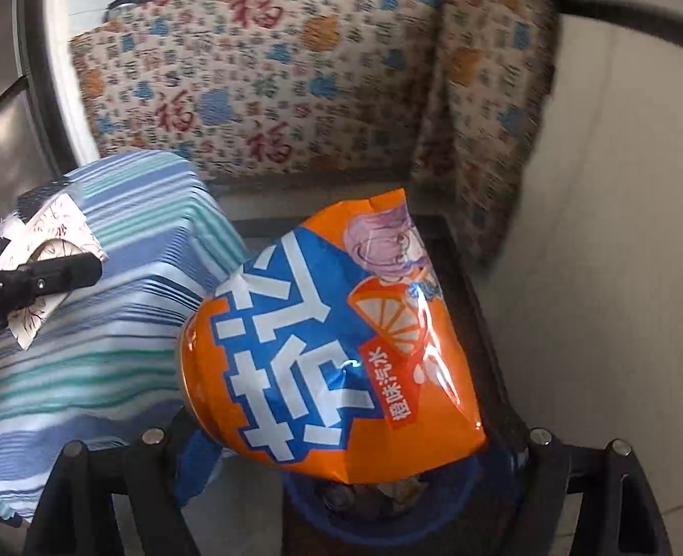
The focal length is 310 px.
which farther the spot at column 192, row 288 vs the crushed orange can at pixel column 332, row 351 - the spot at column 192, row 288
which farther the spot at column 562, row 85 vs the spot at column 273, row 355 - the spot at column 562, row 85
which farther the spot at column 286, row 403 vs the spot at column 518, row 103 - the spot at column 518, row 103
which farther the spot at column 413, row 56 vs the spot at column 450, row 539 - the spot at column 413, row 56
